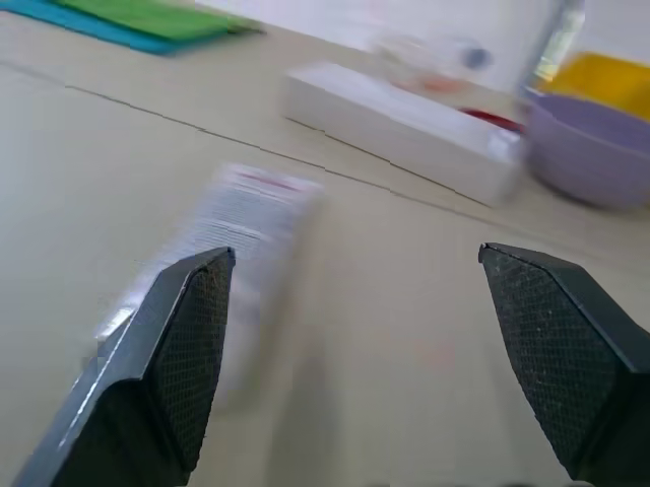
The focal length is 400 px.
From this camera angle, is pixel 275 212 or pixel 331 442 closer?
pixel 331 442

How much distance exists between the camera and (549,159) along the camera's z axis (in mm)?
314

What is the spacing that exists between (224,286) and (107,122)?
231 millimetres

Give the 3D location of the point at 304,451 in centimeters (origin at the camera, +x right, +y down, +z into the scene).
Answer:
(-0.5, 6.4, 12.2)

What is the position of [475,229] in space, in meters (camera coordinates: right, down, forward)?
(0.101, -0.008, 0.261)

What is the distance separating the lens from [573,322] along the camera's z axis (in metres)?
0.067

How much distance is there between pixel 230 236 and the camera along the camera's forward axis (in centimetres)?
18.8

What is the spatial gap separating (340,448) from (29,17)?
1.704ft

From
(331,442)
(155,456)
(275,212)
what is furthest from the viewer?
(275,212)

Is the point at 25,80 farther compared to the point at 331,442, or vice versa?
the point at 25,80

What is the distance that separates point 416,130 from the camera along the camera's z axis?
294mm

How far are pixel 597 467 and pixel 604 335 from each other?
0.022 meters

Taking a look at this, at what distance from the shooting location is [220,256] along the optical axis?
9.4cm

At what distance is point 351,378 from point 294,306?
3.8cm

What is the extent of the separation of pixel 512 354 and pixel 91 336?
13.0 centimetres

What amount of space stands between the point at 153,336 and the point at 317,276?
125 millimetres

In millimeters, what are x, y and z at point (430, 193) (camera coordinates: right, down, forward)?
(79, -35, 290)

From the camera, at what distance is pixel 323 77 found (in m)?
0.336

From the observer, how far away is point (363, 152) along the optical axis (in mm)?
320

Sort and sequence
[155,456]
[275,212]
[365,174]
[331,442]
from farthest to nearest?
[365,174]
[275,212]
[331,442]
[155,456]

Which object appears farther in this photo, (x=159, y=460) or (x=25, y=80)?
(x=25, y=80)

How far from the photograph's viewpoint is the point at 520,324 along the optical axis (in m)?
0.084

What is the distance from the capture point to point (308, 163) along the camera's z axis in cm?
28.4
